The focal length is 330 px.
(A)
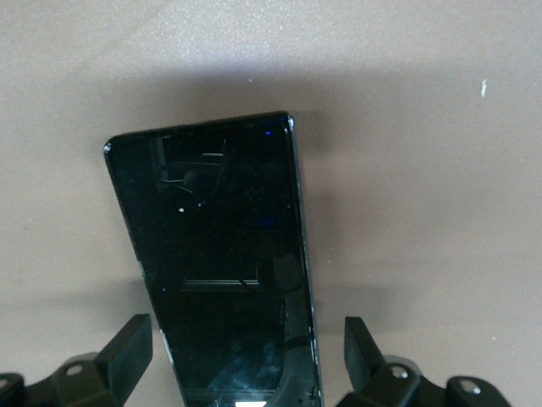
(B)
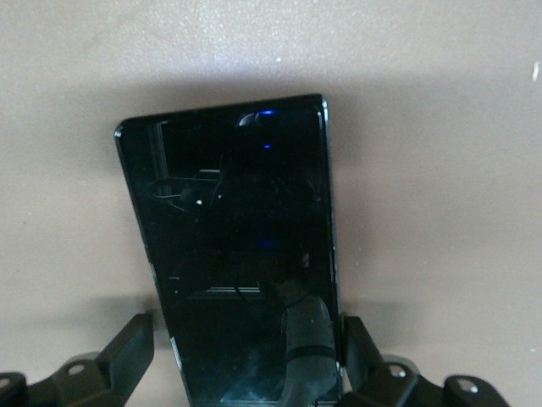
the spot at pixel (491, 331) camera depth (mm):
147
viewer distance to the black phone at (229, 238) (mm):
120
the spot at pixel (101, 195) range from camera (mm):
125
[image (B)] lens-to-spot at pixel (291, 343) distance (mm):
135
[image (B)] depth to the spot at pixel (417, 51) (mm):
107
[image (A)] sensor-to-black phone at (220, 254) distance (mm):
136
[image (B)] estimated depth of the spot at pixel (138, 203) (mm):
116
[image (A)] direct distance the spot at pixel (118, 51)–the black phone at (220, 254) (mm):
85
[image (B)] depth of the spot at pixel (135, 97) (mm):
113
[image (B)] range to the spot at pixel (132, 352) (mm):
128
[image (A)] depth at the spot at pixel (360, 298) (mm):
156
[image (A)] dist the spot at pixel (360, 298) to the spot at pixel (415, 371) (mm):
52
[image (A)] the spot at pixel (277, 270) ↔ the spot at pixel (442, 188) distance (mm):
77
